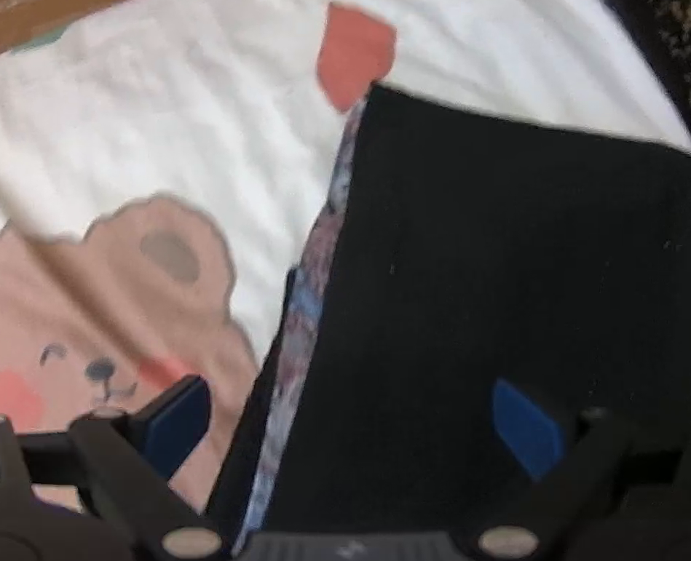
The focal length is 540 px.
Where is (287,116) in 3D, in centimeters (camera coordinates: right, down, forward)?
(-3.1, -8.5, 26.7)

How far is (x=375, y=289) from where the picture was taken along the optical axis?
23.9 centimetres

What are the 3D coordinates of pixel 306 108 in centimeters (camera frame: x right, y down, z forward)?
(-2.1, -9.1, 27.0)

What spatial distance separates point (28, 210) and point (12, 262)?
2.7cm

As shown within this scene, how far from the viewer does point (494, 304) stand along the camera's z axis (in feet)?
0.806

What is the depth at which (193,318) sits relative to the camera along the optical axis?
24.0 centimetres

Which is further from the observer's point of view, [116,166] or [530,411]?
[116,166]

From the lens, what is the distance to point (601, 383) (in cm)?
24.5

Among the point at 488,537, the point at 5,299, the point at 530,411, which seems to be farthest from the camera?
the point at 5,299

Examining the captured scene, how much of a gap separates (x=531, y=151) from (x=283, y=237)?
138mm

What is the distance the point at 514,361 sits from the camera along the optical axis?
24.2 centimetres

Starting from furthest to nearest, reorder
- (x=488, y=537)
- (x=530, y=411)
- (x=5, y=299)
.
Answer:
1. (x=5, y=299)
2. (x=530, y=411)
3. (x=488, y=537)

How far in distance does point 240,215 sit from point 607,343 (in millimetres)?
196

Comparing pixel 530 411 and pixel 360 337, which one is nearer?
pixel 530 411

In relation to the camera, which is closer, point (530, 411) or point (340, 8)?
point (530, 411)

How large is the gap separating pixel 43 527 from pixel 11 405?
7.63 inches

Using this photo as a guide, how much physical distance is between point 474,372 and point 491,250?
0.195ft

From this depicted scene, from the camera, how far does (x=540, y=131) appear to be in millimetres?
270

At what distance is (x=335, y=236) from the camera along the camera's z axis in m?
0.244

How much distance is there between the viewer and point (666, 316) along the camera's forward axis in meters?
0.255

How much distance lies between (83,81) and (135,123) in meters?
0.041

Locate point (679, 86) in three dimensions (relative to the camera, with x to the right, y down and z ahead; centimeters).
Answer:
(22.6, -12.8, 29.1)

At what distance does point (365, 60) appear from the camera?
28.0cm
